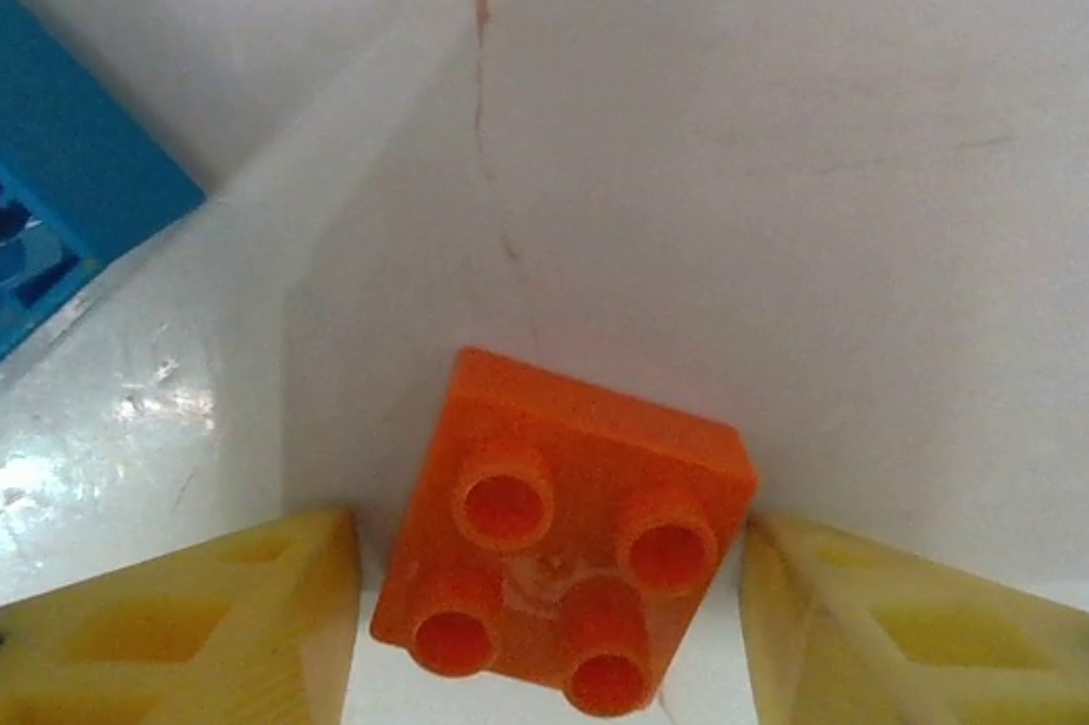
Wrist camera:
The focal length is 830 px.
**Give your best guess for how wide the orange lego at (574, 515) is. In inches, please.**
approx. 1.2 in

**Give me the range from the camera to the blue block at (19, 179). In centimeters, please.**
approx. 5.5 cm

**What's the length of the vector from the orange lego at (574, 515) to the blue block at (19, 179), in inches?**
approx. 2.2 in

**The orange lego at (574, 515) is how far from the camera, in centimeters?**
approx. 8.0 cm

